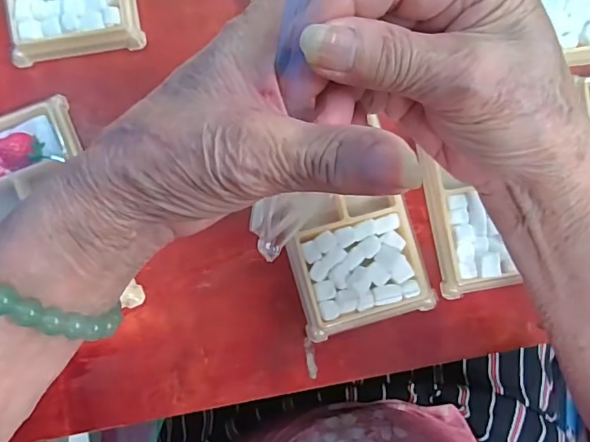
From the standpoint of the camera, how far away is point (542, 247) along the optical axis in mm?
207

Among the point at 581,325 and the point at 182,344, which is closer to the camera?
the point at 581,325

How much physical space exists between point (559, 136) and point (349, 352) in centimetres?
18.2

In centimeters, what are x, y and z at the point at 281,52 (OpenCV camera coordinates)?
(-0.4, -5.5, 16.7)

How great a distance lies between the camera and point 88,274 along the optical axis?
18.9cm

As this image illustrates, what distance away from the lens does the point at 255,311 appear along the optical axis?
1.015 feet

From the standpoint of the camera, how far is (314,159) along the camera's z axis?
5.87 inches

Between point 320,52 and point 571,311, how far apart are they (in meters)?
0.159

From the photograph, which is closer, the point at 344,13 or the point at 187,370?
the point at 344,13

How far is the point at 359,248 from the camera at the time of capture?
0.302m

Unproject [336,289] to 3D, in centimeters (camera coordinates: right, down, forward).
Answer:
(2.6, 4.2, 29.8)

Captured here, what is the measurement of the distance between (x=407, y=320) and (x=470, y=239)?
2.50 inches

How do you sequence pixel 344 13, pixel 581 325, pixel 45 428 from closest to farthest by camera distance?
pixel 344 13 → pixel 581 325 → pixel 45 428

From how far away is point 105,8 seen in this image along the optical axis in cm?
32.4

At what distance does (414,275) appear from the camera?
0.299 meters

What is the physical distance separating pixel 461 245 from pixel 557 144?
134mm

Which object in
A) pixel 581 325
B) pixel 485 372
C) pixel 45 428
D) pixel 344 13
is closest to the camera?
pixel 344 13

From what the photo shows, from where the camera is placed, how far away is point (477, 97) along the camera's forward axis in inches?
6.32

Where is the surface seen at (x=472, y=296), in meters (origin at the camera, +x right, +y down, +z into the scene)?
(0.112, 0.048, 0.305)

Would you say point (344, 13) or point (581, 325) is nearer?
point (344, 13)

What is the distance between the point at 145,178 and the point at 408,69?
9.2 centimetres

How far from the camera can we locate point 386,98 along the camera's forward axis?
0.683ft

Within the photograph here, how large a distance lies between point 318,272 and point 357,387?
0.149 meters
